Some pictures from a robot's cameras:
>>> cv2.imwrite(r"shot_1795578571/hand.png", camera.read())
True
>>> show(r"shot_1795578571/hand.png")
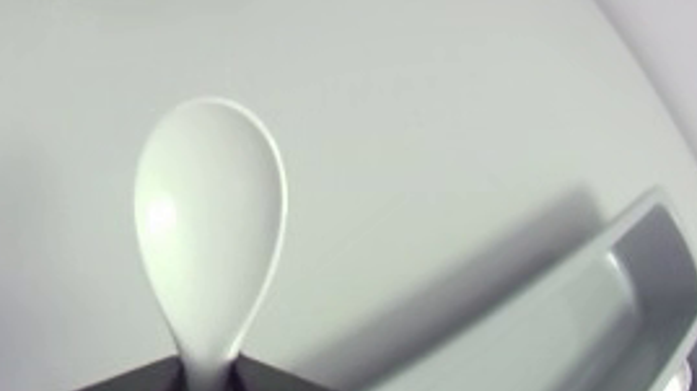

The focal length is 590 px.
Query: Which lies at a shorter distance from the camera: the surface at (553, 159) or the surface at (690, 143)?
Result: Comparing the surface at (553, 159) and the surface at (690, 143), the smaller distance from the camera belongs to the surface at (553, 159).
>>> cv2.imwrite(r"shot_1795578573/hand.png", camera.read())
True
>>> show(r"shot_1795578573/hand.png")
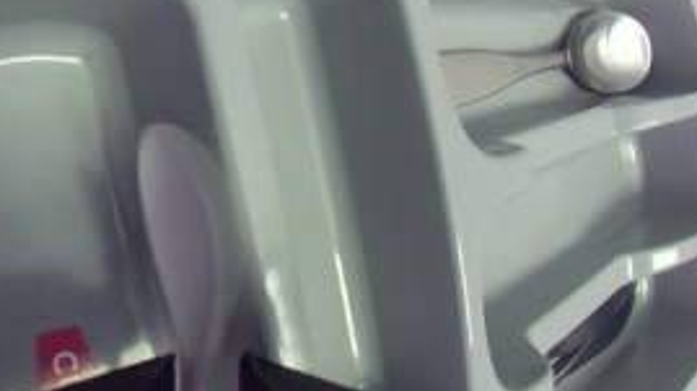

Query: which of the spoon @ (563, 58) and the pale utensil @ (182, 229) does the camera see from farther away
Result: Of the pair the spoon @ (563, 58) and the pale utensil @ (182, 229), the one farther out is the spoon.
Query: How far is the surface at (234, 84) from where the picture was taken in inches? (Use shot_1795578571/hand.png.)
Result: The surface at (234, 84) is at a depth of 10.9 inches.
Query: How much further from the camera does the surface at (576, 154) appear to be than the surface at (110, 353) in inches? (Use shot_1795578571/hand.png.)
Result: Along the optical axis, the surface at (576, 154) lies beyond the surface at (110, 353) by 9.5 inches.
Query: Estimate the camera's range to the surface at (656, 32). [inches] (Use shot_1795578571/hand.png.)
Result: The surface at (656, 32) is at a depth of 24.6 inches.
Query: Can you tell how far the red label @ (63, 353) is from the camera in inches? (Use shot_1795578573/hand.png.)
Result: The image puts the red label @ (63, 353) at a depth of 4.6 inches.
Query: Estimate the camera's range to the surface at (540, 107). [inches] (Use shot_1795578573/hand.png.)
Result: From where the picture was taken, the surface at (540, 107) is about 9.5 inches away.
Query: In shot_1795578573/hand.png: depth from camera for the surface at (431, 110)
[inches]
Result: The surface at (431, 110) is at a depth of 5.2 inches.
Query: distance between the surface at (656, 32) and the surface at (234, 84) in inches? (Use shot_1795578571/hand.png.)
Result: Between the surface at (656, 32) and the surface at (234, 84), the distance is 22.6 inches.
